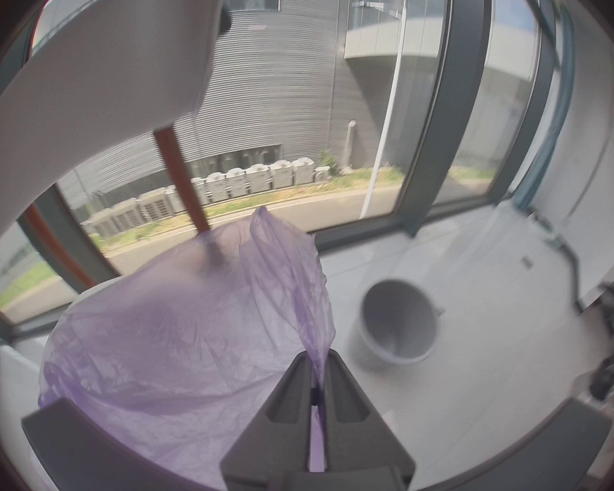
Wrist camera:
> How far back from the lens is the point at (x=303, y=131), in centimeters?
Somewhere near 52.6 centimeters.
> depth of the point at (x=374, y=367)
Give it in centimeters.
About 48.9 centimeters from the camera.
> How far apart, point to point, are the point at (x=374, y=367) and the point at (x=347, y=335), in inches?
Straight line: 5.4 inches.
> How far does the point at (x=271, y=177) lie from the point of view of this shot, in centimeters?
The point at (x=271, y=177) sits about 59.8 centimeters away.
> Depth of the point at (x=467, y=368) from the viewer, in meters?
It's roughly 0.457 meters from the lens.
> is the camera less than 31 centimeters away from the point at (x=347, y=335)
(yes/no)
No.
